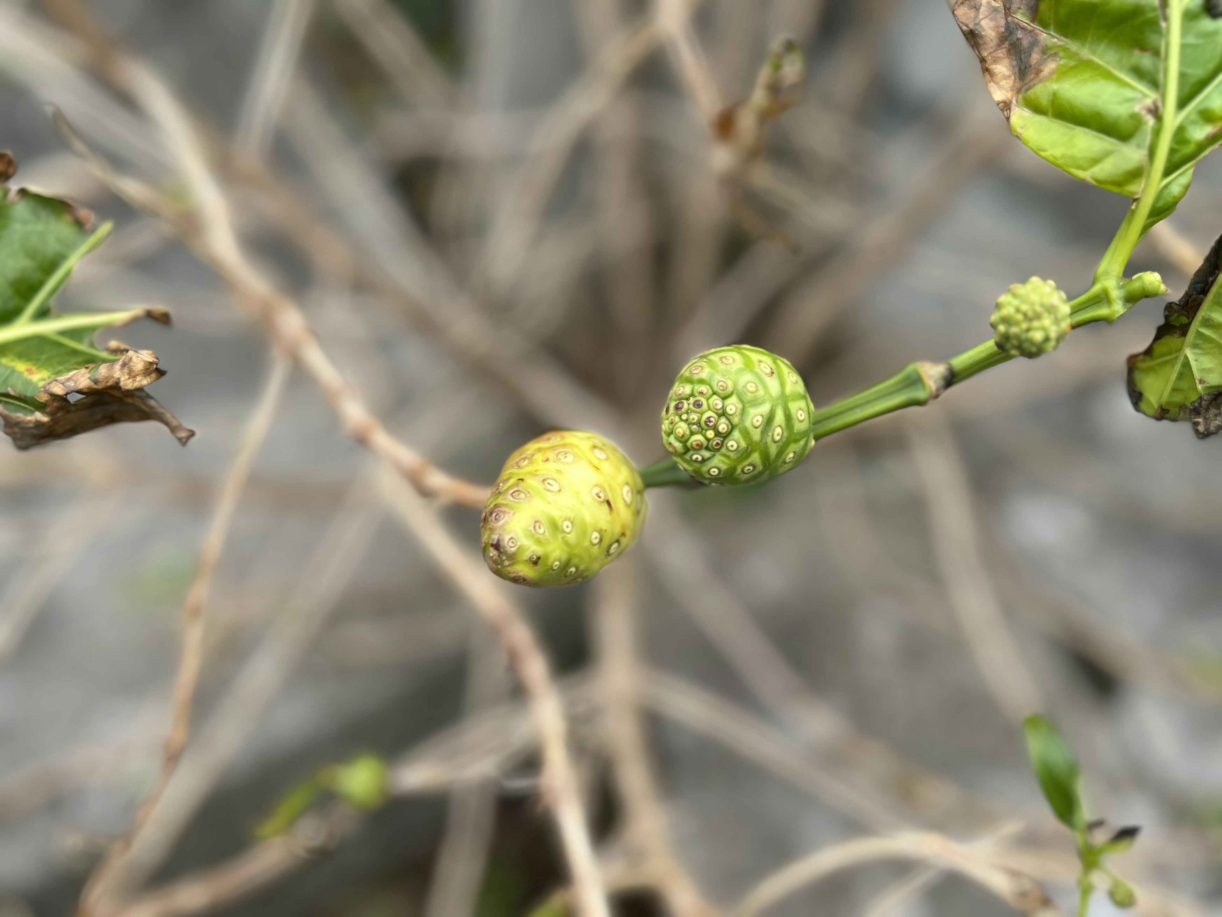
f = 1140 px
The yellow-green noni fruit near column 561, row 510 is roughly 4.0 centimeters across.
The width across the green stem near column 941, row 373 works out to 0.6 centimeters.
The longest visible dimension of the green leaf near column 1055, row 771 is 4.4 centimeters.
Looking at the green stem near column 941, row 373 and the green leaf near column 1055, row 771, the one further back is the green leaf.
